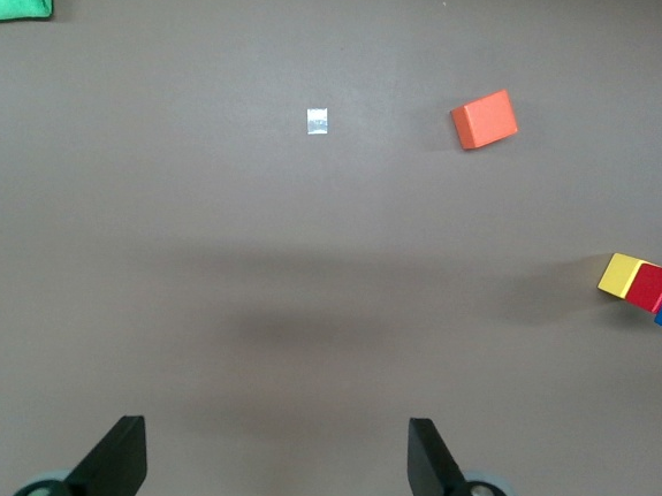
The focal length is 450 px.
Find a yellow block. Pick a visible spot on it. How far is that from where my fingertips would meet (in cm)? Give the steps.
Where the fingertips would meet: pixel (278, 427), depth ≈ 16.4 cm
Yellow block: pixel (623, 266), depth ≈ 54.2 cm
Forward = object depth - fingertip depth = 54.2 - 16.4 = 37.8 cm
Right of the fingertips ≈ 39.9 cm
Down from the fingertips ≈ -5.4 cm
Straight-line distance = √(forward² + right² + down²) = √(37.8² + 39.9² + (-5.4)²) = 55.2 cm
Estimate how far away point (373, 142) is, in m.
0.545
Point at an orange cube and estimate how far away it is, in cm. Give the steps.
Location: (485, 121)
Opposite edges: (477, 99), (493, 141)
Apparent span = √((493 - 477)² + (141 - 99)²) = 45 px
Physical span ≈ 4.9 cm
Distance from the camera = focal length × physical span / apparent span = 450 × 4.9 / 45 = 49.0 cm
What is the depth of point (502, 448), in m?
0.620
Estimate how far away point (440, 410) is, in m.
0.611
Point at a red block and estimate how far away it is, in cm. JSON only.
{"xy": [649, 289], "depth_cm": 49.4}
